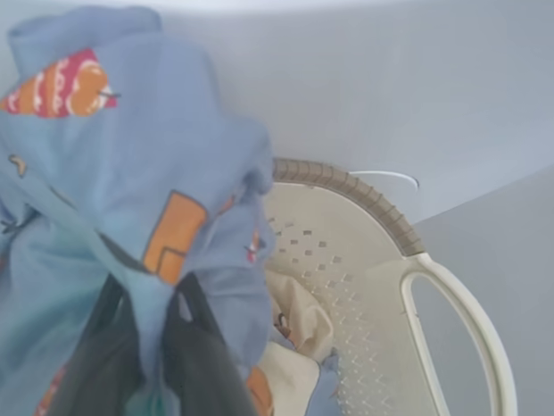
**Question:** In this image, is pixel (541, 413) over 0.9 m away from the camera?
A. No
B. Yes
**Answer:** A

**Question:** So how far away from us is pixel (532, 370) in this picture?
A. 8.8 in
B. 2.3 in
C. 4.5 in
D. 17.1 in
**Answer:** D

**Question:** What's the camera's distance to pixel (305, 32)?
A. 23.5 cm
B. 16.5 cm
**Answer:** B

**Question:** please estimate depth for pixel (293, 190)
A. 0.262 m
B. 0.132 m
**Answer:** A

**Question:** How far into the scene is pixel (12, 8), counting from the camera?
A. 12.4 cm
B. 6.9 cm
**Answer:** A

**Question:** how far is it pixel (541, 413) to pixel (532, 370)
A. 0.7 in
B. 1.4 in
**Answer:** B

